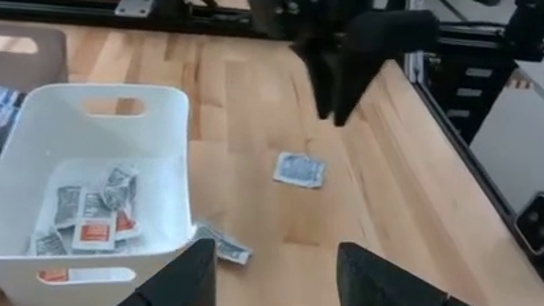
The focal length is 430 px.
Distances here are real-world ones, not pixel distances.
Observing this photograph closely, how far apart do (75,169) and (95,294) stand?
172 mm

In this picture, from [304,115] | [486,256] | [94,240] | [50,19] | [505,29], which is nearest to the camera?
[94,240]

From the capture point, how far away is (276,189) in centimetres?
42.9

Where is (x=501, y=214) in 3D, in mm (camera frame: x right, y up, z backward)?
(231, -63, -444)

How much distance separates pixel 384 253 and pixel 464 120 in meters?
0.546

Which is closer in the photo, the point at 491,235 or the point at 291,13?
the point at 291,13

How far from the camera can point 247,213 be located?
1.301 feet

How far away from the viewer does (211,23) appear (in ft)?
2.244

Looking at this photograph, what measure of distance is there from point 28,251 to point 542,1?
2.703 feet

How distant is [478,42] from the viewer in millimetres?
771

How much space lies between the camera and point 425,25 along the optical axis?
1.075ft

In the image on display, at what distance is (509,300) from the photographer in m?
0.362

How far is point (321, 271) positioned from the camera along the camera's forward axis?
1.167ft

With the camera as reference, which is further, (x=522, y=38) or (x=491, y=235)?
(x=522, y=38)

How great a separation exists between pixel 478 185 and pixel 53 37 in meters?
0.491

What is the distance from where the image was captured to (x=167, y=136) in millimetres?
419

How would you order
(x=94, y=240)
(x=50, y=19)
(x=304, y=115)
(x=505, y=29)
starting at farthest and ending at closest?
(x=505, y=29), (x=50, y=19), (x=304, y=115), (x=94, y=240)

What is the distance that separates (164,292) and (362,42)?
28.1 centimetres

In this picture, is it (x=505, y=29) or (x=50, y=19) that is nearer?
(x=50, y=19)

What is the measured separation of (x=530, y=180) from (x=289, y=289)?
2.063 metres

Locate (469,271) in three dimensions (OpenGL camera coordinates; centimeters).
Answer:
(17.3, -10.4, -38.0)

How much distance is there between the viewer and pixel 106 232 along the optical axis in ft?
1.097

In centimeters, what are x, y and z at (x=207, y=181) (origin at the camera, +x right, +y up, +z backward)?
(-6.5, -2.9, -42.4)
